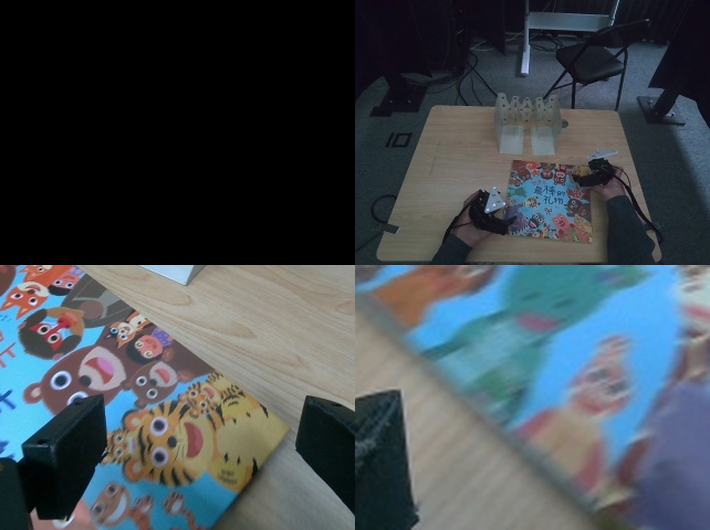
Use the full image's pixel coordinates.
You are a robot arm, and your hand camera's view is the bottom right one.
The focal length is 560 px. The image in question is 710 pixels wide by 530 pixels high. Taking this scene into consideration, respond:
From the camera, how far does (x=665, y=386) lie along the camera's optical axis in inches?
5.71

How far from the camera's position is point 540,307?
0.165 m

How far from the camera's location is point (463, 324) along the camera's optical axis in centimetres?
16.7

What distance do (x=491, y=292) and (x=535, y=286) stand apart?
0.044ft

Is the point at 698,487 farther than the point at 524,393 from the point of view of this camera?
No

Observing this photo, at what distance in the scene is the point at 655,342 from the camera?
152mm

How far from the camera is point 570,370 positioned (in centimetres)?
15.3

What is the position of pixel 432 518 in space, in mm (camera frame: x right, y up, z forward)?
(-25, -31, 147)

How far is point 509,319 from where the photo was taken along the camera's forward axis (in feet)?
0.541

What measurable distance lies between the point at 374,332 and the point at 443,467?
5.5cm

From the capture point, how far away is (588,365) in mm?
152

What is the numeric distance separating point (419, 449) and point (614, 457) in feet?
0.180

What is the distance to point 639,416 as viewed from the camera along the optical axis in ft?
0.467

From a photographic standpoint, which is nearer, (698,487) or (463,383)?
(698,487)

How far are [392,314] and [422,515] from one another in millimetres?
64

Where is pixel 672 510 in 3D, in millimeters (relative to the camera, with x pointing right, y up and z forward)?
(34, -27, 129)

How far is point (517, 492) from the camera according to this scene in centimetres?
14.5

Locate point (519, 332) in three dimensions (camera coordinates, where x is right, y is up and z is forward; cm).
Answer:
(-0.3, 1.9, 16.2)

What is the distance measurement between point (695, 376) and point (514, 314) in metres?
0.056

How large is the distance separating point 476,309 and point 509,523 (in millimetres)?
65
